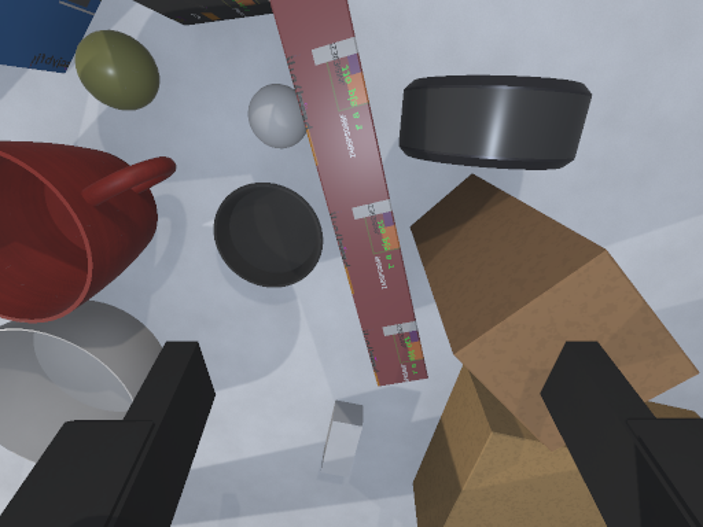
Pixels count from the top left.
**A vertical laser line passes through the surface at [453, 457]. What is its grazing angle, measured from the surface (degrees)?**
0 deg.

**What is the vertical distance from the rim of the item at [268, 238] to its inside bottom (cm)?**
1.2 cm.

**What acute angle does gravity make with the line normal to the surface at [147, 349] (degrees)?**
79 deg.

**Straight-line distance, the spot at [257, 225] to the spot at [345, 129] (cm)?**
11.8 cm.

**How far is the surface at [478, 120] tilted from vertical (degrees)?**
71 deg.

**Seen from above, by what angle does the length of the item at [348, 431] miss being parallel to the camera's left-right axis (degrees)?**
79 deg.

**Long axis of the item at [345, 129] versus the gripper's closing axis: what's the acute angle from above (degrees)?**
75 deg.

